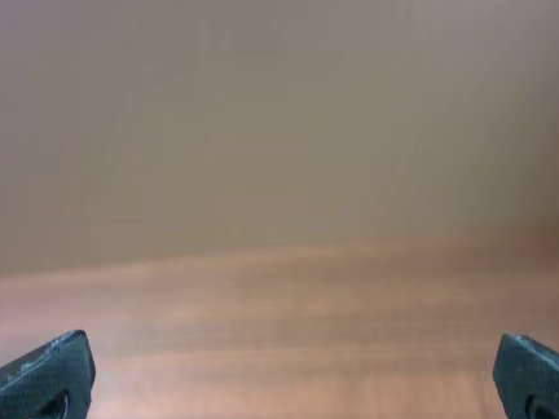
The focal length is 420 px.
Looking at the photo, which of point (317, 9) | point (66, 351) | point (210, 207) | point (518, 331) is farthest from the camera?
point (210, 207)

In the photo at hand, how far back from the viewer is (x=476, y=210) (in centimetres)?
58.8

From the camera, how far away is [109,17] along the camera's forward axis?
571 mm

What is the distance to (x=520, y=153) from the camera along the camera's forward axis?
549 millimetres

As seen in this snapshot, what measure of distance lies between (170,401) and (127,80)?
429 millimetres

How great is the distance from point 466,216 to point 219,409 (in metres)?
0.425

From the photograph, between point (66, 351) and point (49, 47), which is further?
point (49, 47)

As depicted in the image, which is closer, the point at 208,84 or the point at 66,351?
the point at 66,351

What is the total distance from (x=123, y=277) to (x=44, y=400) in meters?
0.629

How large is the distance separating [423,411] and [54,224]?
0.635 metres

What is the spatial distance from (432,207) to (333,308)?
0.755 ft

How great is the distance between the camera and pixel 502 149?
55.1cm

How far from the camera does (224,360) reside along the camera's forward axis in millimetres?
434

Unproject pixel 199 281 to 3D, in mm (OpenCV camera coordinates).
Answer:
(-112, 102, 609)

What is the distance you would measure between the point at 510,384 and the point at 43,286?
75.7 centimetres

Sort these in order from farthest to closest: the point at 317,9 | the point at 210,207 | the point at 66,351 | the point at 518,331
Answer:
the point at 210,207, the point at 317,9, the point at 518,331, the point at 66,351

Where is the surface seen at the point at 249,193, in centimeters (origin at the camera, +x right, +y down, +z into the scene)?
(-4.5, -2.5, 63.6)

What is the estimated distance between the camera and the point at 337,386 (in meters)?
0.369

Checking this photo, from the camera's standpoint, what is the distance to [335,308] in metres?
0.479

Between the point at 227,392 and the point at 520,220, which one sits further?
the point at 520,220

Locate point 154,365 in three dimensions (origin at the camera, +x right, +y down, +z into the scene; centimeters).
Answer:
(-12.9, 16.2, 44.9)

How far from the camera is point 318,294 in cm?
51.3

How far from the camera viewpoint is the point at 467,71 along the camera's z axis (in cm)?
52.2
